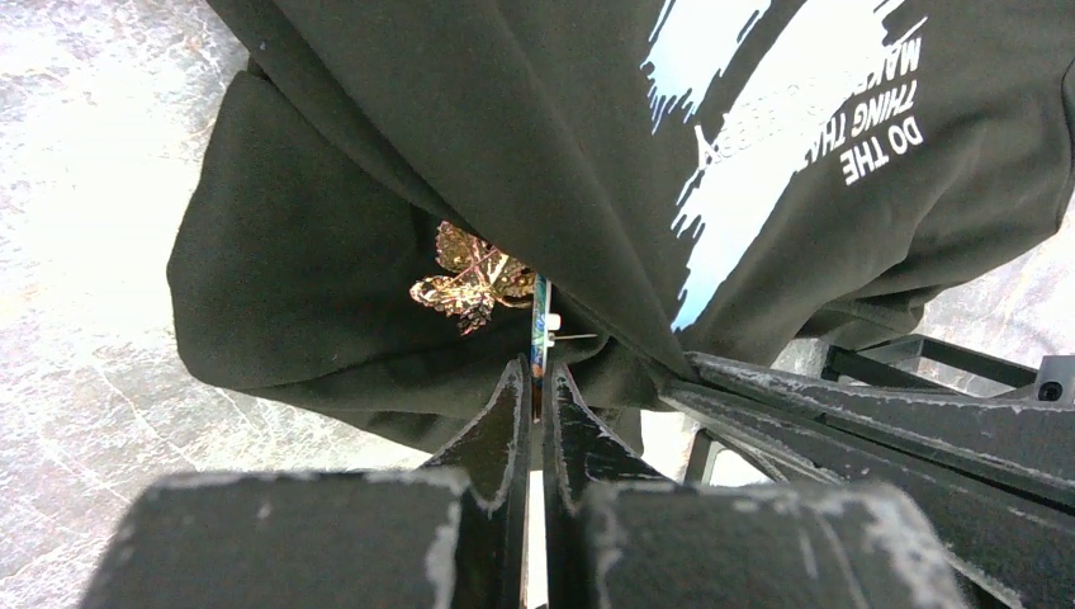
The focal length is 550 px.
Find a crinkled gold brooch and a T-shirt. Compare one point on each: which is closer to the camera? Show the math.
Crinkled gold brooch: pixel (495, 278), depth ≈ 14.8 cm
T-shirt: pixel (756, 165), depth ≈ 19.9 cm
Comparison: 14.8 < 19.9
Closer: crinkled gold brooch
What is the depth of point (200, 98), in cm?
12.9
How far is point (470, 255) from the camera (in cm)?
14.7
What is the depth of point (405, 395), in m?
0.153
